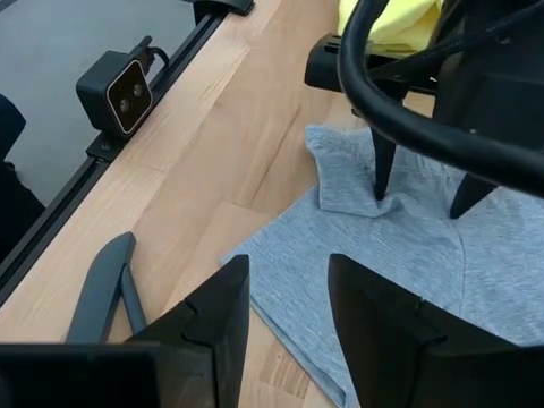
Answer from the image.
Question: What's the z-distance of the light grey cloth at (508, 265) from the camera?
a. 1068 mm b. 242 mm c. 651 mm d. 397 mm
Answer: b

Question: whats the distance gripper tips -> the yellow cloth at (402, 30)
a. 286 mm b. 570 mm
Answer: a

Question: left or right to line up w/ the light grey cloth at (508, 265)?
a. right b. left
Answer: a

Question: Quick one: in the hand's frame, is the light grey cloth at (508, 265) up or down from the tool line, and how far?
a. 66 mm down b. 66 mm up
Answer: a

